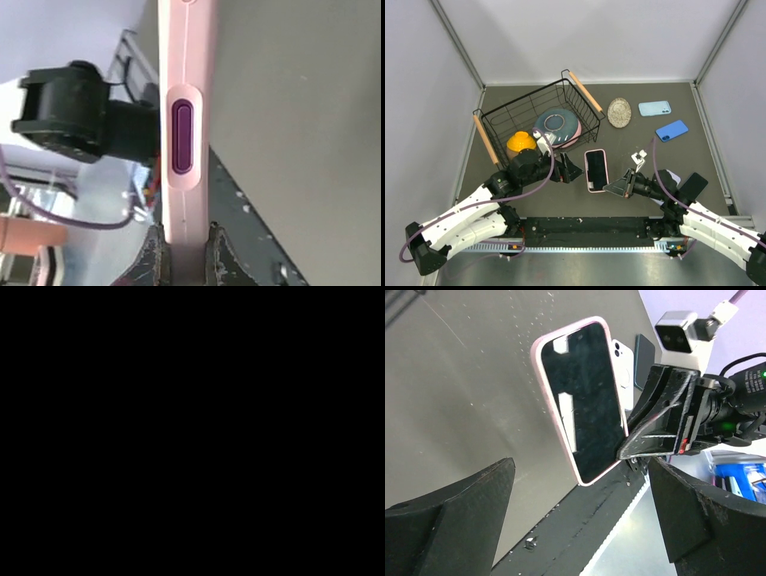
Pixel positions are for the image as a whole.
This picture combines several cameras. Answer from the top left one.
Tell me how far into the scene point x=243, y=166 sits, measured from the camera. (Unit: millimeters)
~379 millimeters
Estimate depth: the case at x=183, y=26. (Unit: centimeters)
~10.0 centimeters
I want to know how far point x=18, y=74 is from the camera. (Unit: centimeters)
~76.4 centimeters
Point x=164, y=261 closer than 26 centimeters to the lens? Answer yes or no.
yes
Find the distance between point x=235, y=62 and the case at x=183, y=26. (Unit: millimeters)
~333 millimeters
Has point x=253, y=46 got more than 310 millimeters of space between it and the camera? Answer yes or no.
yes
